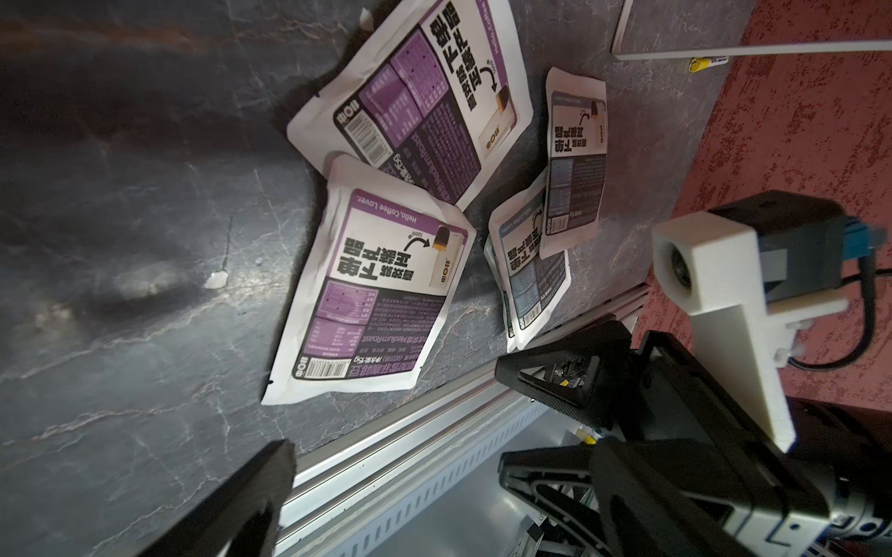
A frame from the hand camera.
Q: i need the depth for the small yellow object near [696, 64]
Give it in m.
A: About 0.381m
